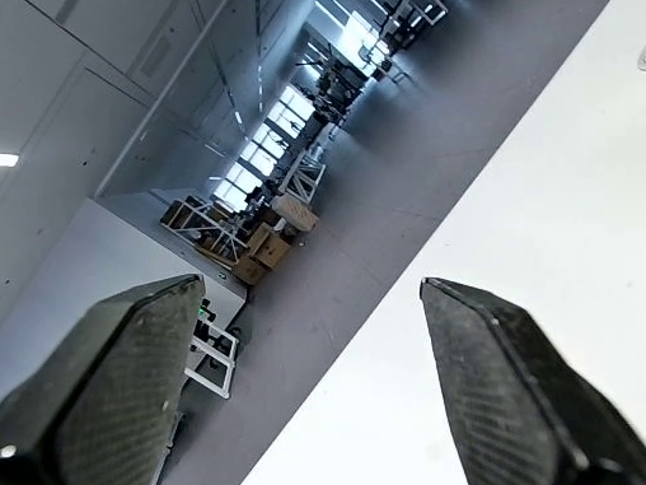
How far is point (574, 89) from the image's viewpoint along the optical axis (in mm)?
381

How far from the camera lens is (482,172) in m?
0.430

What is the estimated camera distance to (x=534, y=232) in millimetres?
306

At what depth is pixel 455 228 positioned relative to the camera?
0.408 m

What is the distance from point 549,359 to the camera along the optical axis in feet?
0.195

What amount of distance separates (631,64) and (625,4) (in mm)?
120

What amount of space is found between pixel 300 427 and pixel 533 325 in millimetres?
408

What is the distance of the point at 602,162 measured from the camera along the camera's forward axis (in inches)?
11.51

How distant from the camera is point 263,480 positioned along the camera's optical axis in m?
0.416

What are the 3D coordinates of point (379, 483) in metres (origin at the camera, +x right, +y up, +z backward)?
(0.041, -0.176, -0.271)

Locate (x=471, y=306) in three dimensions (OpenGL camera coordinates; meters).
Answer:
(0.028, -0.012, -0.073)

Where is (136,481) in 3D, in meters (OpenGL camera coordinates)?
(-0.033, -0.043, -0.066)

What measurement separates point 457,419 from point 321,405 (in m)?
0.363

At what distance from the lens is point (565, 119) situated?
36.5 cm

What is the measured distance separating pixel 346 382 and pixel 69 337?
365mm

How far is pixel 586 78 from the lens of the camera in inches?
14.86

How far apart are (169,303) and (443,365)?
0.208 ft

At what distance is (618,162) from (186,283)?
0.313 meters
